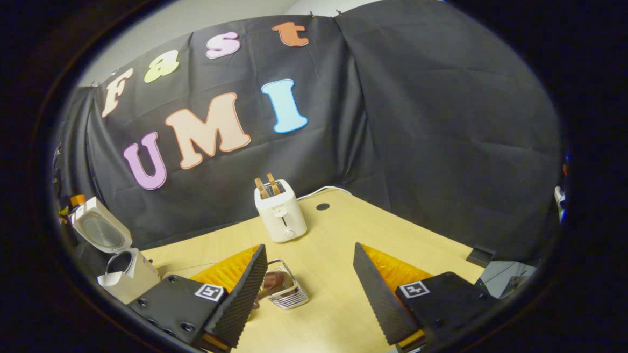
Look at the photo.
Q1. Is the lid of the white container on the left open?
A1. Yes, it is open

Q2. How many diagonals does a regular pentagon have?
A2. Five

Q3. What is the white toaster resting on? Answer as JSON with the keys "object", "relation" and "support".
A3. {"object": "white toaster", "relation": "on", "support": "table"}

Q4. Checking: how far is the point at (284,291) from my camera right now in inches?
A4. 9.5 inches

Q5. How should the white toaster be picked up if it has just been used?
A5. By its cool outer sides, avoiding the slots

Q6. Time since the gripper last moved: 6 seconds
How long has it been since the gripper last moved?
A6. 6 seconds

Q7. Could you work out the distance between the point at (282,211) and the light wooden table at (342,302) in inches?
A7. 13.0 inches

